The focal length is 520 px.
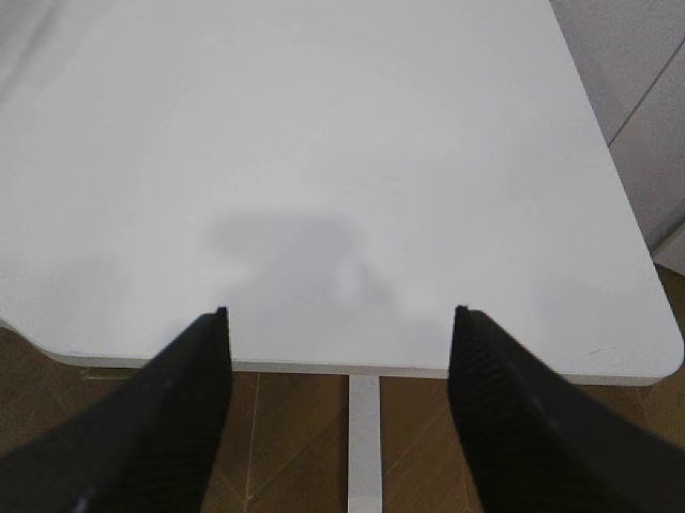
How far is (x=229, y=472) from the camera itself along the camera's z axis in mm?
1057

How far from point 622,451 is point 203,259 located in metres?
0.310

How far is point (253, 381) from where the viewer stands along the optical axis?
46.07 inches

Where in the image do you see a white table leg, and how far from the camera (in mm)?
(364,445), 1093 mm

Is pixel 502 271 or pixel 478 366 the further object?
pixel 502 271

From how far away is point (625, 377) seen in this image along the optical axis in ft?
1.098

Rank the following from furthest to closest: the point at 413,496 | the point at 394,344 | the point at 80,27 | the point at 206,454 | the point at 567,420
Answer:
the point at 413,496, the point at 80,27, the point at 394,344, the point at 206,454, the point at 567,420

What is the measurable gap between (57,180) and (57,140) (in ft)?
0.127

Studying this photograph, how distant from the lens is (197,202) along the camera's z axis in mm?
375

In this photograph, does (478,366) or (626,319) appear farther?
(626,319)

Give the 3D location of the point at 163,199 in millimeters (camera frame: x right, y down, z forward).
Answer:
(-129, -27, 373)

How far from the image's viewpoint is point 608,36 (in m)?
0.851

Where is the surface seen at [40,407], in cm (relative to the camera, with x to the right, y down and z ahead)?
(-62.0, 34.8, 107.7)

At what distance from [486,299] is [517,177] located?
119 millimetres

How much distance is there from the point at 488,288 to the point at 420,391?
87.2 cm

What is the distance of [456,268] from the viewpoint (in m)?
0.365

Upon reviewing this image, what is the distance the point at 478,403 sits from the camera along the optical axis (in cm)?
10.2

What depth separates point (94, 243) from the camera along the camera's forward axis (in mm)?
349
